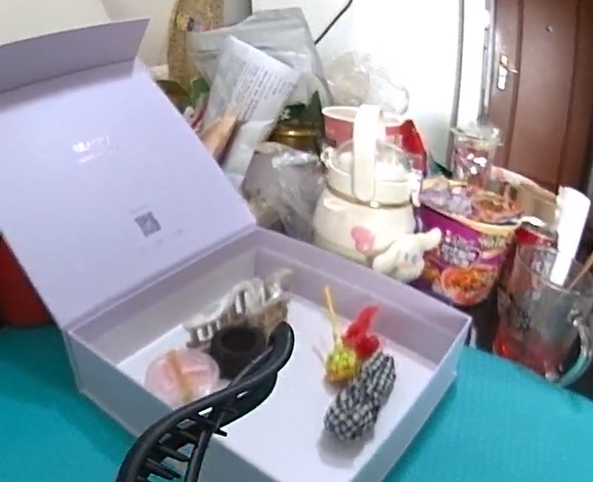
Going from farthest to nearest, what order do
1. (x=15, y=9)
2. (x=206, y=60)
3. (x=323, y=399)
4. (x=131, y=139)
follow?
(x=206, y=60), (x=15, y=9), (x=131, y=139), (x=323, y=399)

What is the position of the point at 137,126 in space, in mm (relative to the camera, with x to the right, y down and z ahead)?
(-141, -113, 438)

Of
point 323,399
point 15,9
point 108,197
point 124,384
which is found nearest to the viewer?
point 124,384

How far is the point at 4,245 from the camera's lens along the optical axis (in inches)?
14.47

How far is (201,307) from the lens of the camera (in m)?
0.439

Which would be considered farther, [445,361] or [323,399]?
[323,399]

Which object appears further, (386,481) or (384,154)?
(384,154)

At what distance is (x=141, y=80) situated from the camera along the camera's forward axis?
1.550 feet

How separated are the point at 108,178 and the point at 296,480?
28.1 cm

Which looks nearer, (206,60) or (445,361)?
(445,361)

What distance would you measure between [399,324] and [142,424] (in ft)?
0.759

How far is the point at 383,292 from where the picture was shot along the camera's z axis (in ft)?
1.364

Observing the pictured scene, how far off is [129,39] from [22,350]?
32.6 centimetres

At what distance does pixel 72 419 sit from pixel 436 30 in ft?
3.236

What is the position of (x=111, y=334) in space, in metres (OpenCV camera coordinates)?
(-0.142, 0.070, 0.350)

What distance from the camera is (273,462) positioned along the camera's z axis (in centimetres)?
29.4

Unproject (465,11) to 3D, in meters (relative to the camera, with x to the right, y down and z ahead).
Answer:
(0.381, -0.495, 0.914)

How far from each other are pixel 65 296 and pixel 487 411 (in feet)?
1.113

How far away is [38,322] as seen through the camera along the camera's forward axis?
40.3 centimetres

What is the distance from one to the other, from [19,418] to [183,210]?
0.739ft

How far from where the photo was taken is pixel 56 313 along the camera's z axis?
314 millimetres

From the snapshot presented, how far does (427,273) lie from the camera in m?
0.543

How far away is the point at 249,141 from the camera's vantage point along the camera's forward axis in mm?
512
